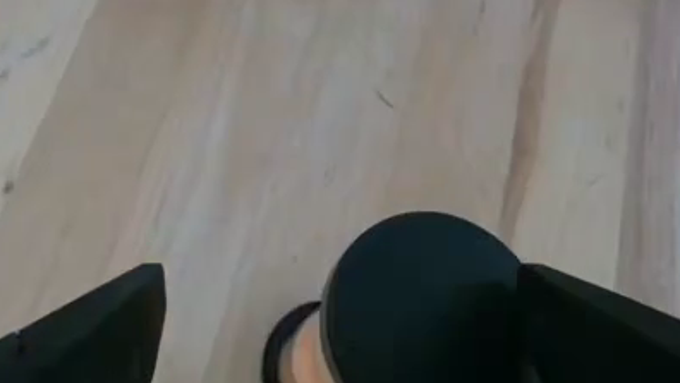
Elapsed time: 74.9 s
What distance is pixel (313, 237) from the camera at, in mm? Approx. 206 mm.
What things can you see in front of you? A wooden surface, a dark round-topped object, and two dark gripper fingers.
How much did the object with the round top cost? I can't tell its price from the photo.
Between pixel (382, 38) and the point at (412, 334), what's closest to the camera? The point at (412, 334).
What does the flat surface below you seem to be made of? It seems to be made of light-coloured wood.
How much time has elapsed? 74.9 seconds
